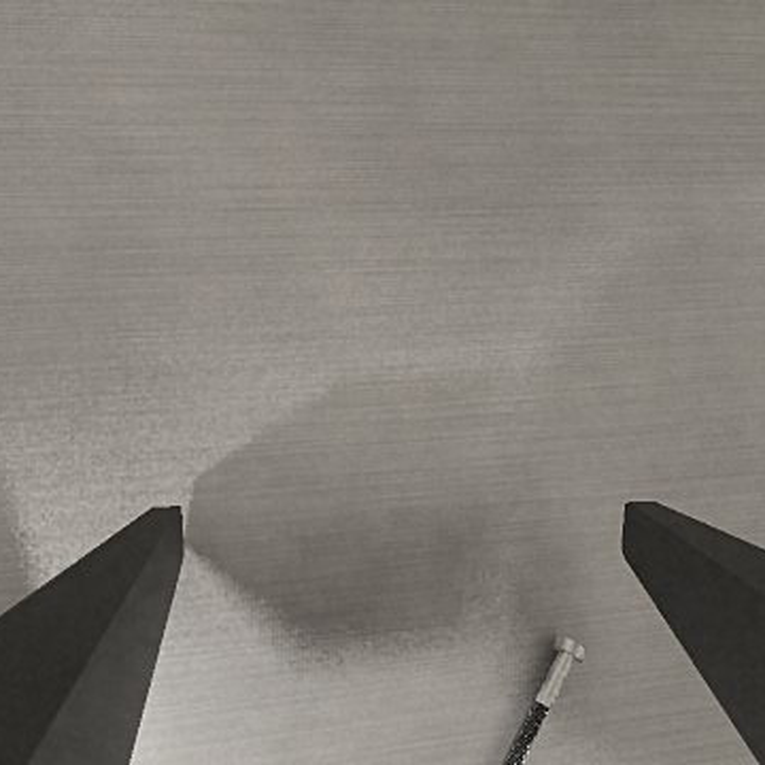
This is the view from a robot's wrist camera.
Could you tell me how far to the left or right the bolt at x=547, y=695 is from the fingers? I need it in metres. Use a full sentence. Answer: In the left-right direction, the bolt at x=547, y=695 is displaced from the claw by 0.026 metres right.
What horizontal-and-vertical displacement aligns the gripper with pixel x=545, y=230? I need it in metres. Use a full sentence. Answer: The planar move that aligns the end effector with pixel x=545, y=230 is 0.033 metres right and 0.046 metres up.
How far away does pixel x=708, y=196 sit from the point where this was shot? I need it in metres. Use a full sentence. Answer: The estimated depth of pixel x=708, y=196 from the camera is 0.184 metres.
